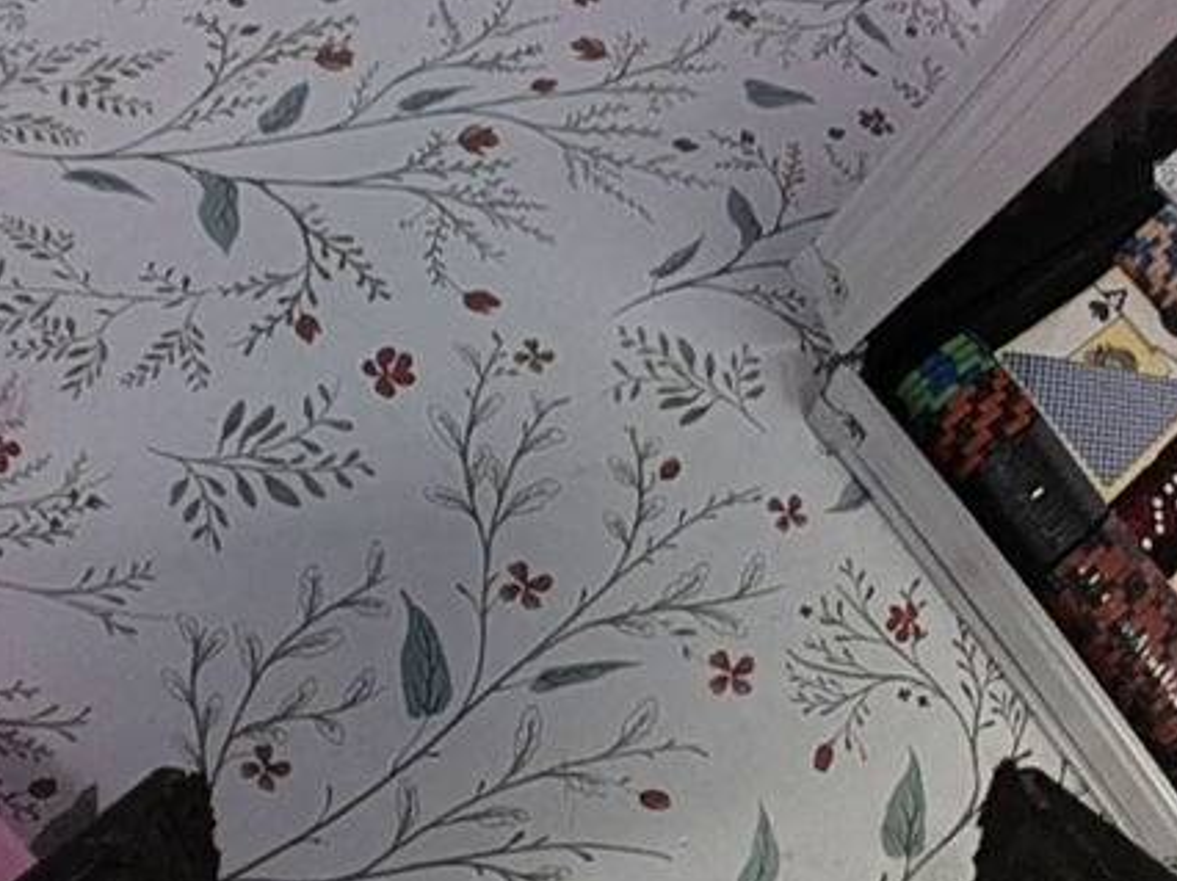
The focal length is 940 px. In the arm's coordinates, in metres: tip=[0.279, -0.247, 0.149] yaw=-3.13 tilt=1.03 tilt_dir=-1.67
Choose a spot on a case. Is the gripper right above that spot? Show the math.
Case: at (976, 539)
Where the gripper would land: (492, 873)
Offset right in the image ≈ 0.130 m
Offset up in the image ≈ 0.085 m
Image right, in the arm's axes = (cos(yaw), sin(yaw)) = (cos(-3.13), sin(-3.13)) = (-1.000, -0.012)
Image up, in the arm's axes = (-sin(yaw), cos(yaw)) = (0.012, -1.000)
Move = offset right · image right + offset up · image up = 0.130 · (-1.000, -0.012) + 0.085 · (0.012, -1.000) = (-0.129, -0.087) m
New position = tip + move = (0.279, -0.247) + (-0.129, -0.087) = (0.150, -0.334) m
Distance to move = √((-0.129)² + (-0.087)²) = 0.156 m
Lined up (within 0.02 m)? 0.156 ≥ 0.02, so no
